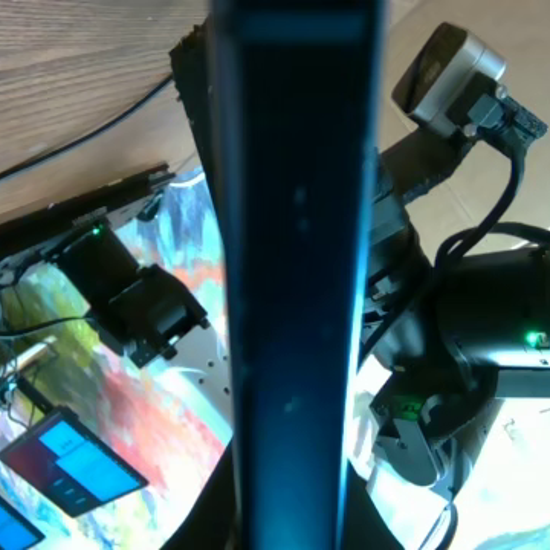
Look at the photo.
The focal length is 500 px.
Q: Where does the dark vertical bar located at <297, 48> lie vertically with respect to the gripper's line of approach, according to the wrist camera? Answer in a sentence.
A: Nudge it 7.1 cm up.
